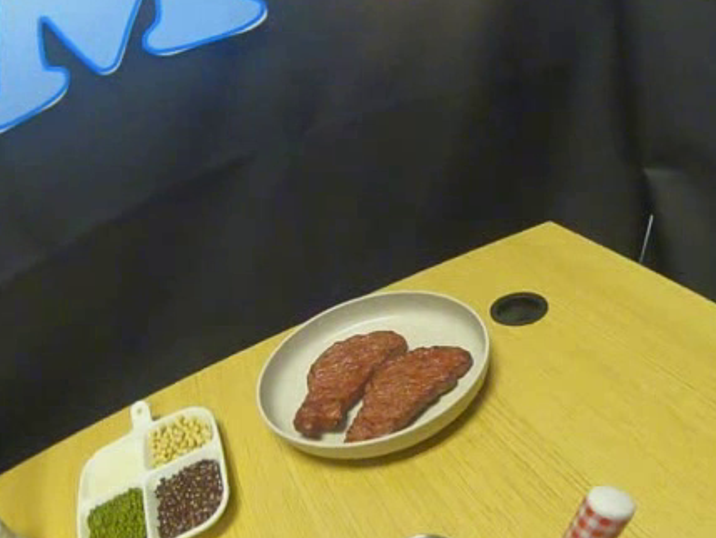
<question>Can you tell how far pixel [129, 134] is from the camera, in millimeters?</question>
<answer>590 millimeters or so.</answer>
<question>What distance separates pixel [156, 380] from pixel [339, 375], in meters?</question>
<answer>I'd say 0.338 meters.</answer>
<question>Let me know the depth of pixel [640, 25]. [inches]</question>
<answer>The camera is 27.1 inches from pixel [640, 25].</answer>
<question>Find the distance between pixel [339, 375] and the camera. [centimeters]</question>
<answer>Somewhere near 44.3 centimeters.</answer>
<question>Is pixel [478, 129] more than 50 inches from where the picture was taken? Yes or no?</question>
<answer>No</answer>
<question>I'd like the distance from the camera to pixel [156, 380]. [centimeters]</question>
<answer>Estimated at 66.4 centimeters.</answer>
